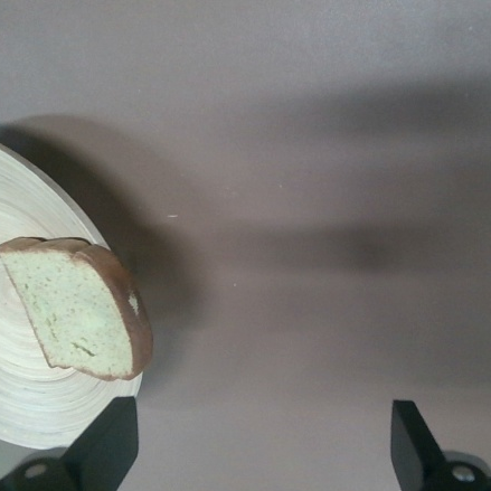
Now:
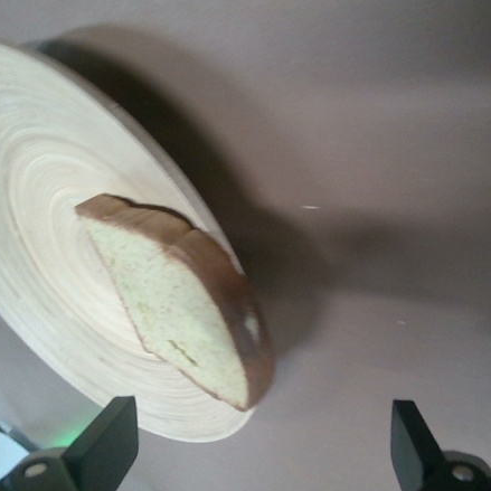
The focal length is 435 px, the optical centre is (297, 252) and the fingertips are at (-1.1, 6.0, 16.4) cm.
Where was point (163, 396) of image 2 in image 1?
[58, 412]
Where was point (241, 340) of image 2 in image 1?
[126, 313]
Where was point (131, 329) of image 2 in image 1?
[34, 351]
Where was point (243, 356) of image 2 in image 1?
[128, 324]
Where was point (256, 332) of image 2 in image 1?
[136, 308]
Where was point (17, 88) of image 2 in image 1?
out of view
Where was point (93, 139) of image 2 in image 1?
[14, 194]
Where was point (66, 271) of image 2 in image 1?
out of view
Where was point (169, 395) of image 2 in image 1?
[64, 409]
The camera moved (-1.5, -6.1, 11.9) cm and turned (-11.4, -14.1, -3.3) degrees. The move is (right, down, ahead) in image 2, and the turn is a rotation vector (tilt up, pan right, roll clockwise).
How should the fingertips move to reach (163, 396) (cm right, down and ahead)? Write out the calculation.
Same point in image 1: (58, 412)
Lens distortion: small
Corrected for the turn = (58, 412) rotated by (11.4, 14.1, 3.3) degrees = (185, 300)
Shift in y = 300 − 396 = -96 px
Pixels from centre = 300 − 252 = 48 px
Depth = (focal length × move down − pixels from centre × move ahead) / shift = (435 × (-6.1) − 48 × 11.9) / (-96) = (-2653.5 − 571.2) / (-96) = -3224.7 / (-96) = 33.6 cm
Right of the camera = (x − centre x) × depth / focal length = (163 − 297) × 33.6 / 435 = -10.4 cm
Down from the camera = (y − centre y) × depth / focal length = (396 − 252) × 33.6 / 435 = 11.1 cm
Offset = (right, down, depth) − fingertips = (-10.4, 11.1, 33.6) − (-1.1, 6.0, 16.4) = (-9.3, 5.1, 17.2) cm
Between the fingers? no
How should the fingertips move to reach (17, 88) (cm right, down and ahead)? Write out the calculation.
Same point in image 1: out of view, so can't triangulate
Estimated depth ≈ 24.0 cm
Right of the camera ≈ -15.7 cm
Down from the camera ≈ -9.2 cm
Offset = (right, down, depth) − fingertips = (-15.7, -9.2, 24.0) − (-1.1, 6.0, 16.4) = (-14.6, -15.2, 7.6) cm
Between the fingers? no
